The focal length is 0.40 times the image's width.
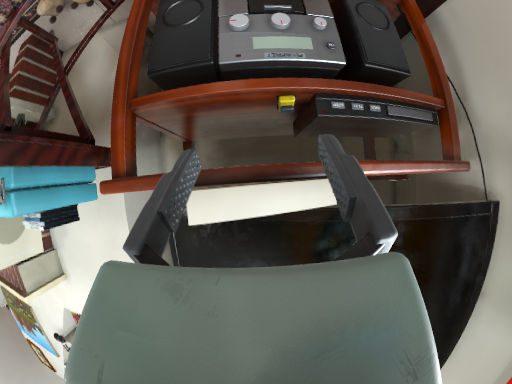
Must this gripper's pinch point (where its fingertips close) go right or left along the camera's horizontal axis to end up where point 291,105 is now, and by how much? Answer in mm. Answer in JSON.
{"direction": "right", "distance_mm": 63}

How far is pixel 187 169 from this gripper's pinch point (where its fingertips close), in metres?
0.047

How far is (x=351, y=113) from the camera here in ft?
1.057

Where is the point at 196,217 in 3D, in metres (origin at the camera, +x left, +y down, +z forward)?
(0.064, 0.027, 0.211)

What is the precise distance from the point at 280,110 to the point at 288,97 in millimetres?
34

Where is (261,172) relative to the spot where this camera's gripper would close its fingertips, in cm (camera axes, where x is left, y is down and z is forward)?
(-0.7, 0.0, 14.9)

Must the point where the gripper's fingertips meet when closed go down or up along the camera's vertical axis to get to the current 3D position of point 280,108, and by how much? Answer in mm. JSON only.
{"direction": "up", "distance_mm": 122}

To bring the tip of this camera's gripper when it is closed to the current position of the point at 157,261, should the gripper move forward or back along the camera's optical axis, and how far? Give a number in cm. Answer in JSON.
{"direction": "back", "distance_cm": 6.5}

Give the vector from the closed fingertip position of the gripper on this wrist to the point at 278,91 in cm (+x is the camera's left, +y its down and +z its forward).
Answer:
(-3.7, -14.2, 18.2)

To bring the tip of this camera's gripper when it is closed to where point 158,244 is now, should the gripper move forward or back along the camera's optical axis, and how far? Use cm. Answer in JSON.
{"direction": "back", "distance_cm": 4.7}

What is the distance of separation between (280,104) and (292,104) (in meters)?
0.022

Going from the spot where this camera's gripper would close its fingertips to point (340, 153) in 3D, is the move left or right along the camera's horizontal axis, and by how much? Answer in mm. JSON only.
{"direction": "right", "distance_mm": 44}

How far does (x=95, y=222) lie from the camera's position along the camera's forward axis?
1.912ft

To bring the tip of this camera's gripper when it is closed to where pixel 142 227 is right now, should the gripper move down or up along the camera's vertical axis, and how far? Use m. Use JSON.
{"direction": "down", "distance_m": 0.043}

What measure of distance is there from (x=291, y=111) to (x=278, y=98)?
0.118 ft

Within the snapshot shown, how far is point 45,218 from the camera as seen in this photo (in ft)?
0.930

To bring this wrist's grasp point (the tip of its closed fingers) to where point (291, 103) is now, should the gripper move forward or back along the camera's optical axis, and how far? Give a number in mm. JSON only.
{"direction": "forward", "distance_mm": 198}

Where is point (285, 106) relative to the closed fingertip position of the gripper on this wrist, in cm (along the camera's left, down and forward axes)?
(-5.2, -12.4, 20.6)

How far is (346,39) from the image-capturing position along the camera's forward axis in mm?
378

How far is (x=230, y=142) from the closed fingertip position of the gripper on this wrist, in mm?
776
